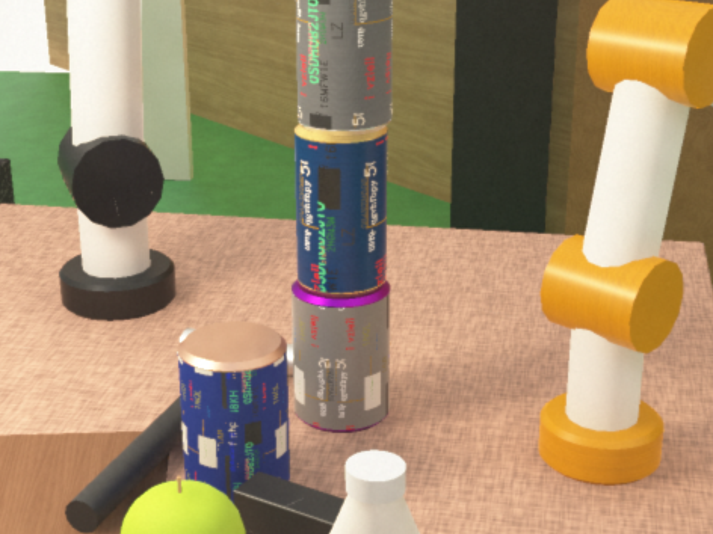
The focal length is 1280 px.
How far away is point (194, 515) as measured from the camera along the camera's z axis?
0.74 metres

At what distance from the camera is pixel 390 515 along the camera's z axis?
2.079 feet

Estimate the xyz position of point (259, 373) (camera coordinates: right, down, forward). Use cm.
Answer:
(-6.4, 7.0, 83.3)

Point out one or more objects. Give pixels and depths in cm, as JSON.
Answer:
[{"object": "can", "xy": [234, 405], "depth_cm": 83.5}]

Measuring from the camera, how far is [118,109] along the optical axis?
1.11 meters

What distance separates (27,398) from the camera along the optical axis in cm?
101.5

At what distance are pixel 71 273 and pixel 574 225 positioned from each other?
1.16 m

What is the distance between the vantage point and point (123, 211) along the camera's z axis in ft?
3.70

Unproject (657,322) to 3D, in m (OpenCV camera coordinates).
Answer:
(0.201, 0.037, 0.872)

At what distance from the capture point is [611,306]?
33.56 inches

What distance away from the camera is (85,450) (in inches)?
36.86

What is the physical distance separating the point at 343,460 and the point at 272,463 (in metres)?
0.08

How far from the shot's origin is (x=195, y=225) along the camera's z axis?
139.7cm
